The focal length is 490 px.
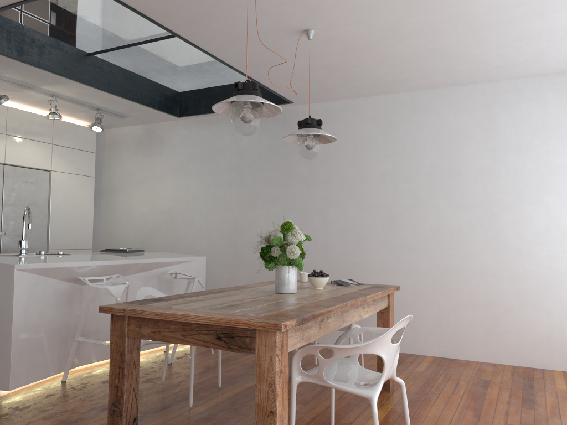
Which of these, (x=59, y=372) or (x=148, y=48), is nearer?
(x=59, y=372)

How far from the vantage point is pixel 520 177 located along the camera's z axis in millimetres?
4281

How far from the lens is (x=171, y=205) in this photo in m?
5.99

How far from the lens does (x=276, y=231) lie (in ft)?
9.81

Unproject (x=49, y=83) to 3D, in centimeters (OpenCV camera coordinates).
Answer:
(-222, -122, 466)

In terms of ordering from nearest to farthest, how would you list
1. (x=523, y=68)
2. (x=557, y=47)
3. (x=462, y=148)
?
(x=557, y=47)
(x=523, y=68)
(x=462, y=148)

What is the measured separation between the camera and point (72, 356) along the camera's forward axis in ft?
11.7

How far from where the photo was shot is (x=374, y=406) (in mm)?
2125

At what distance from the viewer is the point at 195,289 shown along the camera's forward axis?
16.3 feet

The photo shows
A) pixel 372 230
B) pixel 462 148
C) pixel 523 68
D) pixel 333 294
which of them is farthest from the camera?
pixel 372 230

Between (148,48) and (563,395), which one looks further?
(148,48)

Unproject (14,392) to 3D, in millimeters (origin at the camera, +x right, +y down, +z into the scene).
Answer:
(-1829, 1220, 3334)

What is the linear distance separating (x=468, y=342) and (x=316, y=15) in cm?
309

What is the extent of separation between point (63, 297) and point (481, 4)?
348cm

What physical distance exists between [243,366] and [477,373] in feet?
6.21

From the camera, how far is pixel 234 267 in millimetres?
5540

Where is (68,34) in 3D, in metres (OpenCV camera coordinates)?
(-1.86, -1.54, 4.25)

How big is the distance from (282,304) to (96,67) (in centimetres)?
347

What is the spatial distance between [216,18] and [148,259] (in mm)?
2168

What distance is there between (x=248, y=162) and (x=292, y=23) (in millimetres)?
2390

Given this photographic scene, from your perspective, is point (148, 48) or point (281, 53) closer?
point (281, 53)

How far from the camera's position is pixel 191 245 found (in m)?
5.82

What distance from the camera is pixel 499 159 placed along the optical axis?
436 centimetres
